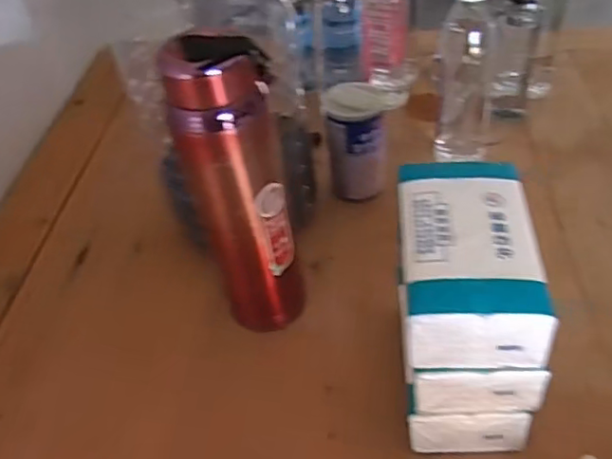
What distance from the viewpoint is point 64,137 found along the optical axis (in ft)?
2.938

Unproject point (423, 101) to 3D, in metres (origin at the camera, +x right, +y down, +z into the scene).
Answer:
(0.170, -0.184, 0.862)

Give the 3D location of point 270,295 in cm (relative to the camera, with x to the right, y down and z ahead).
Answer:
(-3.2, 6.2, 57.9)

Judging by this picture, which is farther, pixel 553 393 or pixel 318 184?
pixel 318 184

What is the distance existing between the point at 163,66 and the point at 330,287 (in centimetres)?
28.7

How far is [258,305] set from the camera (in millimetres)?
585

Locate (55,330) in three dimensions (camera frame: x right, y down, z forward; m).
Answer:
(-0.251, 0.102, 0.629)

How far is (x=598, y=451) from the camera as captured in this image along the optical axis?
464mm

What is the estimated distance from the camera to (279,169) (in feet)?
1.679

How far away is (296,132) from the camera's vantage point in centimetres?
62.4

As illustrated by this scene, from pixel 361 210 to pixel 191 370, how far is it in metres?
0.253

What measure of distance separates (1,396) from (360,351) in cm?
33.5

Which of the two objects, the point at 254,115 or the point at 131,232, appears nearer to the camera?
the point at 254,115

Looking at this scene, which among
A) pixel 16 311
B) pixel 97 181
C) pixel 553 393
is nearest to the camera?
pixel 553 393

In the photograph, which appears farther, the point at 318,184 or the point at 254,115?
the point at 318,184

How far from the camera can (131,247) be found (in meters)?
0.710

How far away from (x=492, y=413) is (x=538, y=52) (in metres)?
0.523

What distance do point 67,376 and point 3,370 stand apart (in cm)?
6.9

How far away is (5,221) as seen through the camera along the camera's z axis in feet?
2.492

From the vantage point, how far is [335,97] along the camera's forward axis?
652 millimetres

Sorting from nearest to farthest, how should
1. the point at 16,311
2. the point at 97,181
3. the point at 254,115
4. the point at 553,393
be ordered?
the point at 254,115
the point at 553,393
the point at 16,311
the point at 97,181

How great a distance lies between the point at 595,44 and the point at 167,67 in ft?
2.547

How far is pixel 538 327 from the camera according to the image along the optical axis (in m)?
0.364
